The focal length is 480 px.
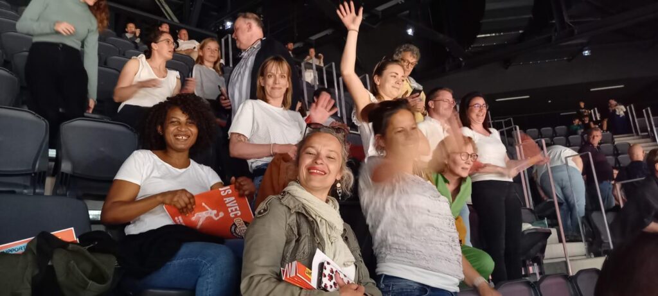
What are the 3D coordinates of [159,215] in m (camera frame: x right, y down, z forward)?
(-0.60, 0.24, 1.70)

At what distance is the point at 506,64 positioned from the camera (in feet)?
41.4

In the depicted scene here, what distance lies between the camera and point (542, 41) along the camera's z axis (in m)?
9.98

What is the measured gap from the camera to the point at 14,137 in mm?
2080

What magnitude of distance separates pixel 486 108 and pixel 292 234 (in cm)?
201

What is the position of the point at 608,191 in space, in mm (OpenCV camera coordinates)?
(3281, 514, 5691)

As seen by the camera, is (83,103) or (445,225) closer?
(445,225)

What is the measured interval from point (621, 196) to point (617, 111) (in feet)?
19.9

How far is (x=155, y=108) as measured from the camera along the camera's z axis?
215 cm

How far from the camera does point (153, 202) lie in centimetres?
163

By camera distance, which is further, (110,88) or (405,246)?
(110,88)

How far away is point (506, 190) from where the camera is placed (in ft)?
8.67

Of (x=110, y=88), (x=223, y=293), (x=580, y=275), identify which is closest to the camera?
(x=223, y=293)

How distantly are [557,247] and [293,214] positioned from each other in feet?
12.5

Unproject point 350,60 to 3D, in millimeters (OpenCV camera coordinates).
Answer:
(102, -416, 2305)

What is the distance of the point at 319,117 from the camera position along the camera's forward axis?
213cm

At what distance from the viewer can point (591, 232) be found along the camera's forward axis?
15.8 feet

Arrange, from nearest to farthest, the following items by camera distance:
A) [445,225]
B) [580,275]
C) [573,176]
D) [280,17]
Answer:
[445,225] < [580,275] < [573,176] < [280,17]

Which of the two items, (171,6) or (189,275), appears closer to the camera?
(189,275)

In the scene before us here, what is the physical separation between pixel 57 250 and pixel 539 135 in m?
11.1

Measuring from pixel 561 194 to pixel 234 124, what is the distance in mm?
4079

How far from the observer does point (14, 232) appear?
1533 mm

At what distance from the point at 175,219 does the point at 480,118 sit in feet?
6.40
